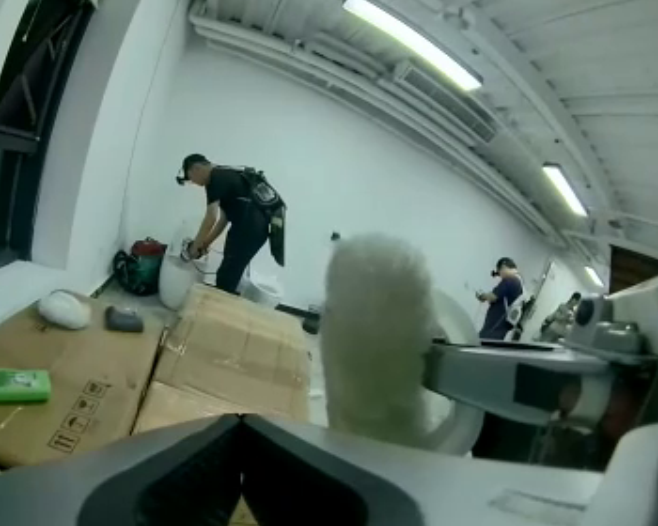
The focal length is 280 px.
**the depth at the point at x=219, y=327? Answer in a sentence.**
Looking through the camera, the point at x=219, y=327 is about 940 mm away.

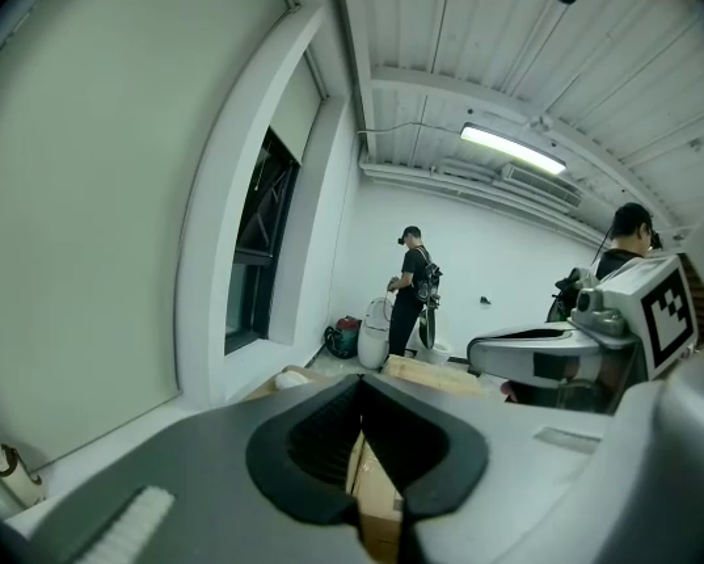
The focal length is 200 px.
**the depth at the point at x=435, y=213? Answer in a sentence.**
Looking through the camera, the point at x=435, y=213 is about 2647 mm away.

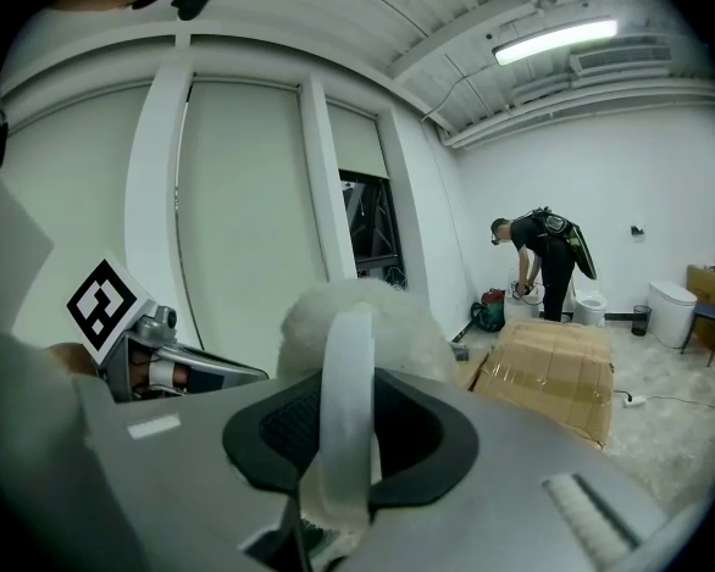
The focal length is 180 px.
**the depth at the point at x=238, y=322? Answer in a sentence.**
Looking through the camera, the point at x=238, y=322 is about 861 mm away.

